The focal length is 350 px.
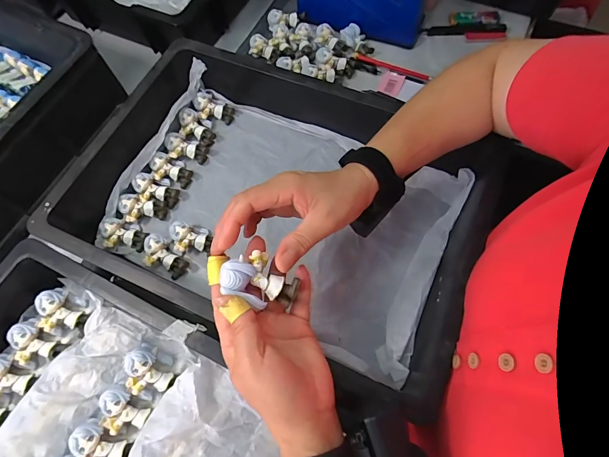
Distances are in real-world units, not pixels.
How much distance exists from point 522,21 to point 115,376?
70.6cm

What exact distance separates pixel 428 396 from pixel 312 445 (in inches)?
4.47

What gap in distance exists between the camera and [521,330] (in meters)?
0.235

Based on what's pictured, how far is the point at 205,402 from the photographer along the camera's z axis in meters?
0.326

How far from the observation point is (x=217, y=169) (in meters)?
0.493

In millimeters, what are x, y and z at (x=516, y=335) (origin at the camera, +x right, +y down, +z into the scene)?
(143, 72, 237)

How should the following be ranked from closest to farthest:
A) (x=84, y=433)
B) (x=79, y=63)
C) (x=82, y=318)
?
(x=84, y=433), (x=82, y=318), (x=79, y=63)

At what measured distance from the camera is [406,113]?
343 mm

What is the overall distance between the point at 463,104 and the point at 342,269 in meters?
0.218

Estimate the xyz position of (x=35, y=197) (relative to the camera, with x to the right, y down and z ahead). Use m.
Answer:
(-0.351, -0.041, 0.459)

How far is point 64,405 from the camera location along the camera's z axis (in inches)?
13.31

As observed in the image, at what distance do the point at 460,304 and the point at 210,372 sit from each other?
24.1 centimetres

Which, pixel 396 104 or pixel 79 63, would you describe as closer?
pixel 396 104

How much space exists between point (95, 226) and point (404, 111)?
386mm

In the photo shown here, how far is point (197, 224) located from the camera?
1.518 feet

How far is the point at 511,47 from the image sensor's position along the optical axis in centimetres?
32.0

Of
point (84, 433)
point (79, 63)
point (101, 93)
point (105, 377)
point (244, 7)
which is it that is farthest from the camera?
point (244, 7)

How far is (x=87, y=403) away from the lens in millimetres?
346

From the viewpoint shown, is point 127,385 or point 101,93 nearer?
point 127,385

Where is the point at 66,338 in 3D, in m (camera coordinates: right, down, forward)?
(-0.263, 0.121, 0.388)

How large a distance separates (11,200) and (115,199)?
0.399ft

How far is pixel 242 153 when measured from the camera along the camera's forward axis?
0.501 meters
